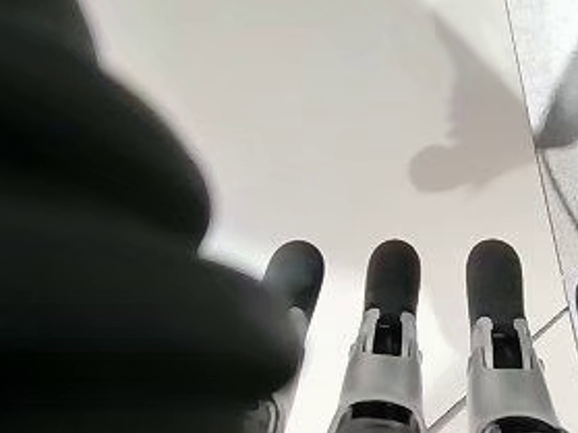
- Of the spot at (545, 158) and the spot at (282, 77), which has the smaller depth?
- Closer: the spot at (282, 77)
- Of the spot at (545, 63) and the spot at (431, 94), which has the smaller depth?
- Closer: the spot at (431, 94)
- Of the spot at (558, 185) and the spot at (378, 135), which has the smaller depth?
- Closer: the spot at (378, 135)
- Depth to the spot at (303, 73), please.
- 28.2 cm.
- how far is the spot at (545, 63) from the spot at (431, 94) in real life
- roughly 25.6 cm
